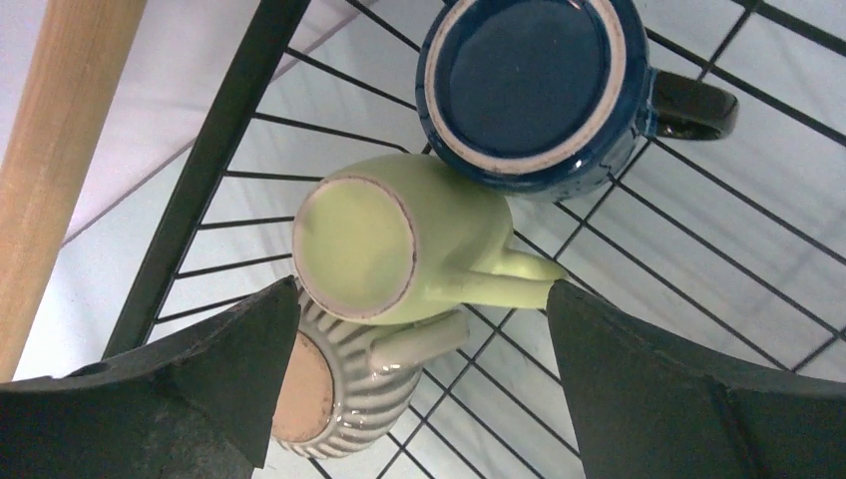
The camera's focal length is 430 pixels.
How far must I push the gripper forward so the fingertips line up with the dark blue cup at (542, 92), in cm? 5.2cm
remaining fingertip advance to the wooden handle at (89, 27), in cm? 3.2cm
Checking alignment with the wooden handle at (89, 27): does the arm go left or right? Left
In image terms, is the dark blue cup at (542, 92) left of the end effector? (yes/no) No
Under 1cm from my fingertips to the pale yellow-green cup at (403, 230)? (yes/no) No
